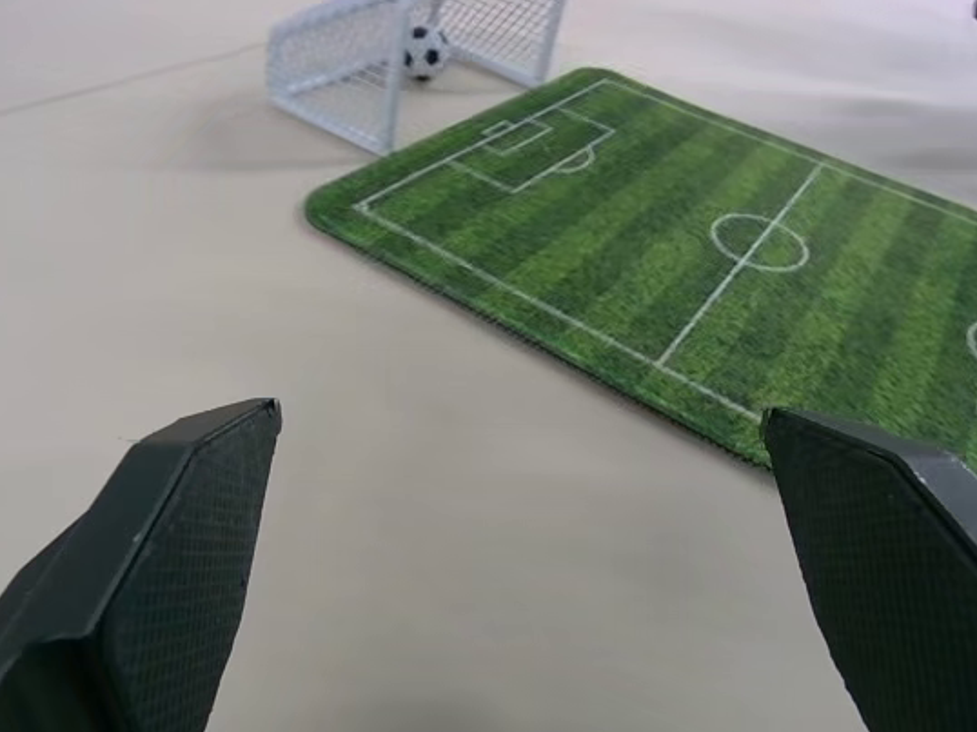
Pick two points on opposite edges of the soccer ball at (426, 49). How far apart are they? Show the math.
Actual size ≈ 2.2 cm
Endpoints: (426, 26), (426, 80)
Size in the image = 80 − 26 = 54 px
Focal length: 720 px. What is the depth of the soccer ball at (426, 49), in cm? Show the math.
Depth = focal length × actual size ÷ size in the image = 720 × 2.2 ÷ 54 = 29.3 cm
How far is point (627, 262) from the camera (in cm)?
22.3
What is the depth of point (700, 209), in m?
0.255
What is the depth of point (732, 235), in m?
0.245
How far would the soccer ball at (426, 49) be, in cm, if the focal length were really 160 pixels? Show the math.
Depth = focal length × actual size ÷ size in the image = 160 × 2.2 ÷ 54 = 6.5 cm
